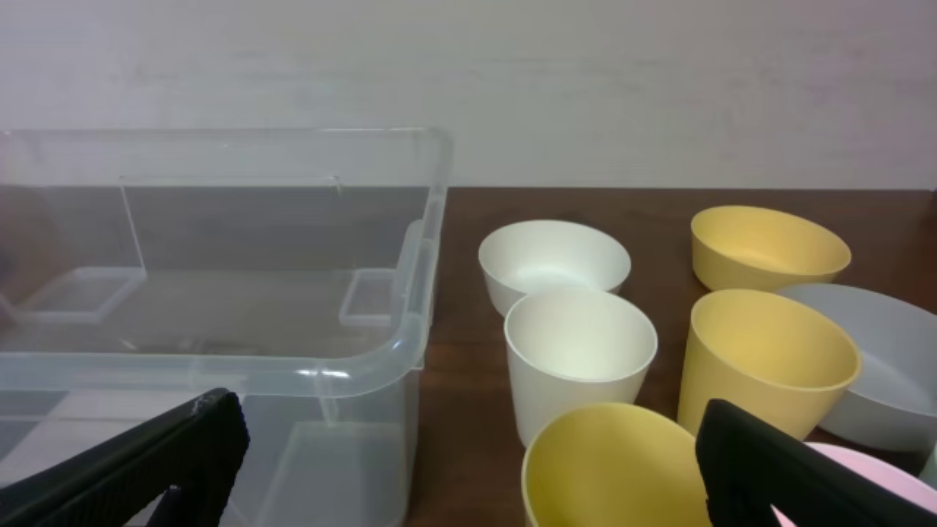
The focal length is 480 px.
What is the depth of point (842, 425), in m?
0.276
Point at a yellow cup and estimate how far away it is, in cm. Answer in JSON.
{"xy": [772, 360], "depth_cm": 26.6}
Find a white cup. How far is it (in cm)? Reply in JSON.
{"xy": [542, 255], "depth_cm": 43.3}
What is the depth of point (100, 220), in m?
0.425
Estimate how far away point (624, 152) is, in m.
0.582
